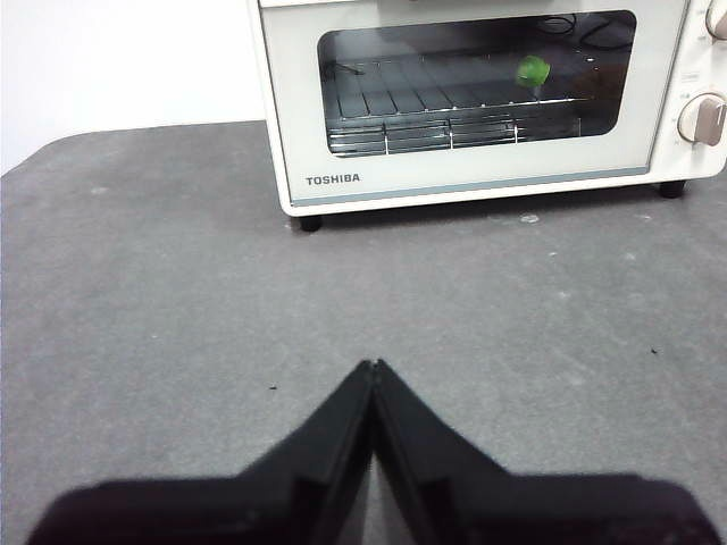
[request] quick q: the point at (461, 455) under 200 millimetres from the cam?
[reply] Yes.
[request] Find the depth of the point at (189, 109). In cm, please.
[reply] It's about 73 centimetres away.
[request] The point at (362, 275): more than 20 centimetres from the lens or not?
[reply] Yes.
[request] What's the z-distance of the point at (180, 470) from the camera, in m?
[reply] The point at (180, 470) sits about 0.25 metres away.
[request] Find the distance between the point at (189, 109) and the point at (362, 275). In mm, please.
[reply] approx 488 millimetres
